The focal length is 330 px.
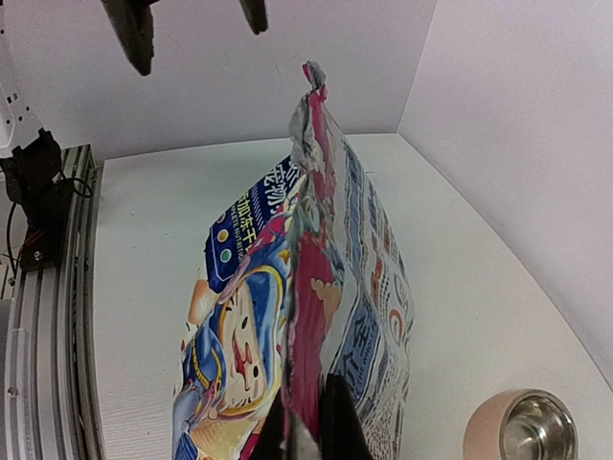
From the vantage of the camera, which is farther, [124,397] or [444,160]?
[444,160]

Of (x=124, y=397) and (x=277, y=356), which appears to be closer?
(x=277, y=356)

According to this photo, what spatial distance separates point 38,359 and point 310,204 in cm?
38.1

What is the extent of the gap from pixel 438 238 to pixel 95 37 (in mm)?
692

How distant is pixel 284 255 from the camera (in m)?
0.16

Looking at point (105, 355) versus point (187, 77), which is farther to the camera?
point (187, 77)

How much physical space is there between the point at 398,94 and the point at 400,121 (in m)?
0.08

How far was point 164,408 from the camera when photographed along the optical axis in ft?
0.96

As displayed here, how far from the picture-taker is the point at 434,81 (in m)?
0.68

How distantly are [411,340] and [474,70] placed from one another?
0.55 m

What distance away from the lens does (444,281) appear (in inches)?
18.72

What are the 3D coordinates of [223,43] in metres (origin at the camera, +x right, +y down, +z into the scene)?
(-0.139, -0.340, 0.524)

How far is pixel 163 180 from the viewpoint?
0.55 m

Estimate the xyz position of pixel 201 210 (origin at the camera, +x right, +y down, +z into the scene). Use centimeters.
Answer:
(-15.7, -3.2, 51.0)

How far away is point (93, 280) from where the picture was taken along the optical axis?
0.39 meters

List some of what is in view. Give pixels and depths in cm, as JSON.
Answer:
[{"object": "pouch", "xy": [350, 288], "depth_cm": 13.8}]

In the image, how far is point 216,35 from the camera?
0.51 metres

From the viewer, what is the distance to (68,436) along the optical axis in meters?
0.23
